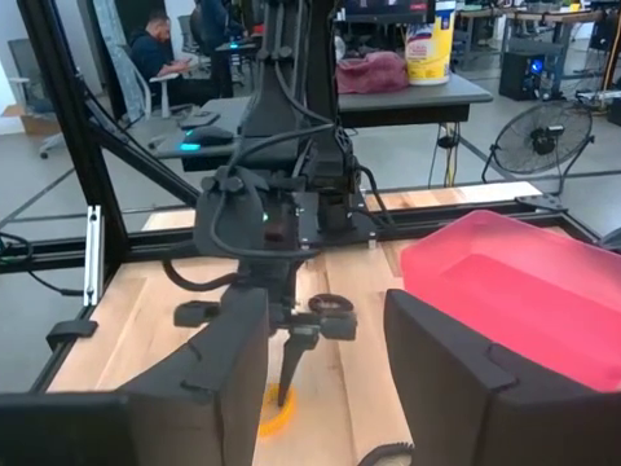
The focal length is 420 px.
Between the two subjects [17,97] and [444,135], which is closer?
[444,135]

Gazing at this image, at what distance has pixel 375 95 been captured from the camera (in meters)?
0.996

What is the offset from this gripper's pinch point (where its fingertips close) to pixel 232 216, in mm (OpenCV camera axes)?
(-68, -32, 227)

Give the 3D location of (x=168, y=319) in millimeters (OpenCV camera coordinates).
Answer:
(-191, 116, 554)

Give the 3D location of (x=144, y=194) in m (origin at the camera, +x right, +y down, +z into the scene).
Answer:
(-1.300, -0.298, 3.219)

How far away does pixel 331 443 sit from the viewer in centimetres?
38.5

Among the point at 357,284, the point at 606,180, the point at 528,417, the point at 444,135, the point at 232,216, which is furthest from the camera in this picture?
the point at 606,180

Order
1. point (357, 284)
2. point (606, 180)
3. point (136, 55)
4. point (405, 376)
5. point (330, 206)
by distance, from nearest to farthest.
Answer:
point (405, 376) → point (357, 284) → point (330, 206) → point (606, 180) → point (136, 55)

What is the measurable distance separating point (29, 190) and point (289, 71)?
3.802 meters

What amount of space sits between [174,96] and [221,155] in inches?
138.71

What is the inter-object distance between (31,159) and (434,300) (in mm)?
4815

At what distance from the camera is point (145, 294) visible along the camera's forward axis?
23.84 inches

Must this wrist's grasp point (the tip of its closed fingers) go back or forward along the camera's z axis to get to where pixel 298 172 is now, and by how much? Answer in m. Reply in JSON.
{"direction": "forward", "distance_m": 0.277}

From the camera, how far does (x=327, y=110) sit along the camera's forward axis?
57.3cm

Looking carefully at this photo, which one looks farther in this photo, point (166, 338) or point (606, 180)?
point (606, 180)

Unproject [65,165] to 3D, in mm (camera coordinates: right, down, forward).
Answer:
(-2359, -654, 3910)

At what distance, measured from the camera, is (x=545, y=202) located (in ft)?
2.419

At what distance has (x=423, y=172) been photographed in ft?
9.772

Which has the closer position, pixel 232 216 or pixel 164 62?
pixel 232 216

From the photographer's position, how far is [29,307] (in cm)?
198.2

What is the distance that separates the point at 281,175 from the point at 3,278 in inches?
98.86

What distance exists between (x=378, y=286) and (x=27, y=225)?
10.064 feet

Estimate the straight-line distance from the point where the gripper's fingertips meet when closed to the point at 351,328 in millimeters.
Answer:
300

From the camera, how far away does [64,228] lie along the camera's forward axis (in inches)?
108.74

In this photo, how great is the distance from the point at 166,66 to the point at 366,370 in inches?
169.63

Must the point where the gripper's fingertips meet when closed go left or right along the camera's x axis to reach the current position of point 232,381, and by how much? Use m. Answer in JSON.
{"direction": "left", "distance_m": 0.017}

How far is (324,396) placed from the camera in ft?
1.416
